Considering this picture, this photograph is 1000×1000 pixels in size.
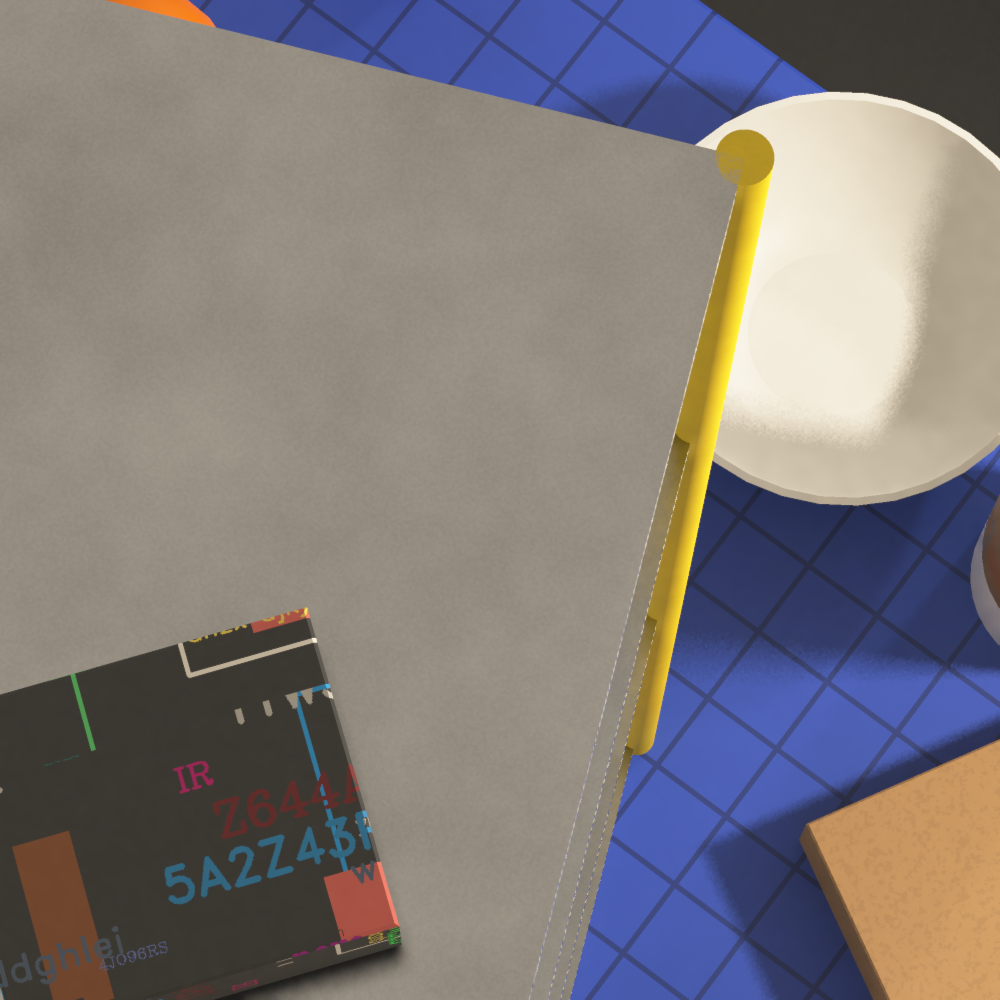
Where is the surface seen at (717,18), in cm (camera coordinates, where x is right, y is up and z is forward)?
(8.7, 19.2, 169.5)

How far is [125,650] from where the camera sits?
0.93m

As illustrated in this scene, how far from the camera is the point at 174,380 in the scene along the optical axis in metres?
0.94

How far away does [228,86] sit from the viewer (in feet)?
3.15

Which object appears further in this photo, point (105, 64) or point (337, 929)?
point (105, 64)

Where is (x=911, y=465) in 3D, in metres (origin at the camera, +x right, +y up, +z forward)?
(0.157, 0.013, 1.624)

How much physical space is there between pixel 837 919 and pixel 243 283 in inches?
27.99

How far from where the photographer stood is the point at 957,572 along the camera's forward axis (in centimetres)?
164.0

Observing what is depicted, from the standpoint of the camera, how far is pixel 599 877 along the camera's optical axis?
1.60 m

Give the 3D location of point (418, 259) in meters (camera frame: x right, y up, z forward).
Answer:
(-0.018, 0.054, 0.949)

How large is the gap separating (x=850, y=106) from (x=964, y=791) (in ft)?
0.88

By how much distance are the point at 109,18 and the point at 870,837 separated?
0.70 m

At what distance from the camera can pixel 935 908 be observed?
5.153 ft

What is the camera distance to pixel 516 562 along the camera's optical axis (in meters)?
0.93

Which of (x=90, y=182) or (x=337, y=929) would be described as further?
(x=90, y=182)

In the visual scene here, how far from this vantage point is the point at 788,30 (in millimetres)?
2424

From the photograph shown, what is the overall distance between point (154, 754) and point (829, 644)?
0.77m

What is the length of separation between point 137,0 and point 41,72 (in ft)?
2.20

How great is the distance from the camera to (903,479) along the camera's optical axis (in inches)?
63.57

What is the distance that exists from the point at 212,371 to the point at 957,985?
27.37 inches
